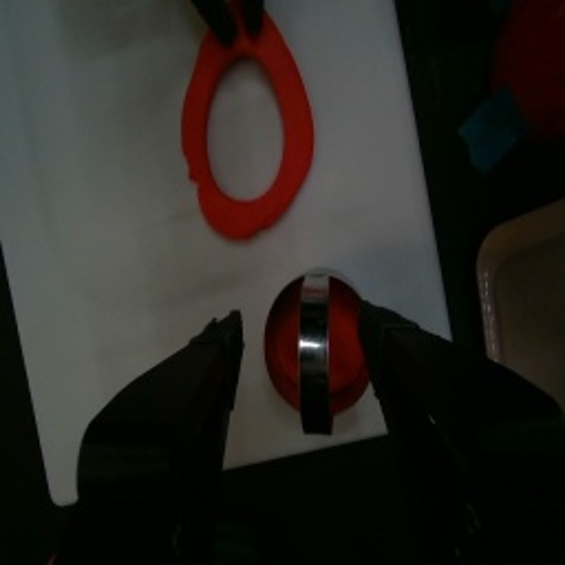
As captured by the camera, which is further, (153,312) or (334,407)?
(153,312)

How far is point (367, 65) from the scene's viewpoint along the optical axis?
7.72 inches

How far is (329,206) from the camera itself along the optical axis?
202 millimetres

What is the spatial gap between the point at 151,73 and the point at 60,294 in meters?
0.125

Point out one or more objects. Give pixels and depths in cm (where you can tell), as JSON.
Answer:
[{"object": "round metal cutter", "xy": [314, 356], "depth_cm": 14.2}, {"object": "ring", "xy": [210, 166]}]

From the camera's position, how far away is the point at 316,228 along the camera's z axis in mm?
204

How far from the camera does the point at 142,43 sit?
0.215 m

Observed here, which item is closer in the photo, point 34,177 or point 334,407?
point 334,407

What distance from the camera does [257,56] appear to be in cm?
19.9

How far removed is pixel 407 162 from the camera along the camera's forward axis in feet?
0.641

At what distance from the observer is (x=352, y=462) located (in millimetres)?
209

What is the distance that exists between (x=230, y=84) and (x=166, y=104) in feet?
0.138

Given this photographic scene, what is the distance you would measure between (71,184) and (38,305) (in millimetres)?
67

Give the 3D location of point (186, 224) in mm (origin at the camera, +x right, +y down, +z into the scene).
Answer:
(-59, -28, 216)

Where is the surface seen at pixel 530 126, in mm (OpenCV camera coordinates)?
(125, -59, 171)

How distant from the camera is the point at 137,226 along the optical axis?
0.221 meters

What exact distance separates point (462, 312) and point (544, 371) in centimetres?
4.9
